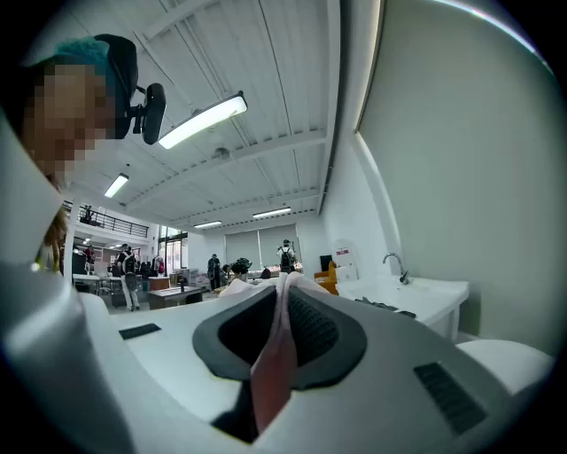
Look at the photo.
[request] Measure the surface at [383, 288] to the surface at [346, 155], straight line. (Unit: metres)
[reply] 1.688
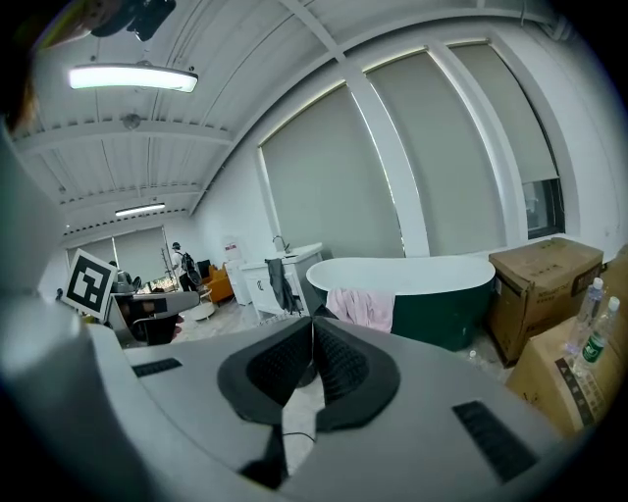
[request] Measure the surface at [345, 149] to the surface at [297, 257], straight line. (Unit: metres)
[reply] 1.216
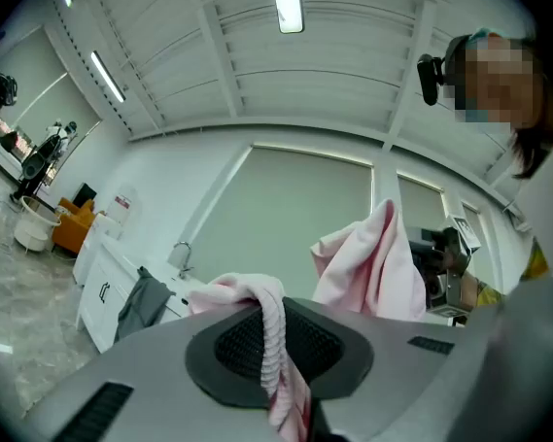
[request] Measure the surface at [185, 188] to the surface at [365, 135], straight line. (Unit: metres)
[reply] 2.085
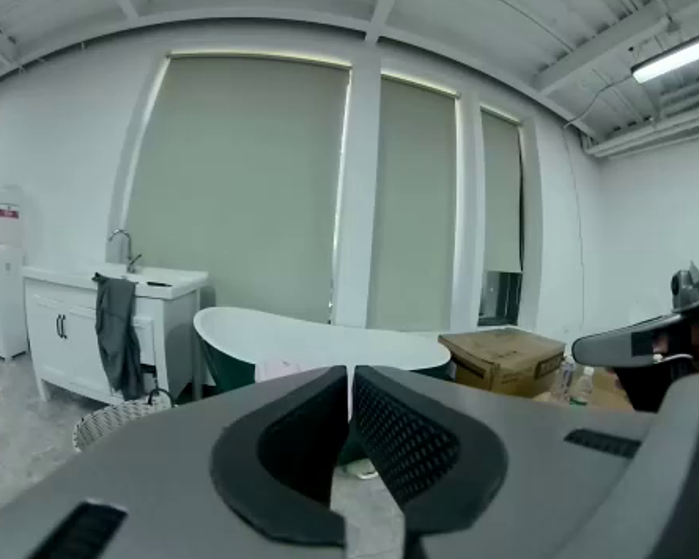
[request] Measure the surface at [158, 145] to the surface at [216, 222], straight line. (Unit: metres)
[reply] 0.780
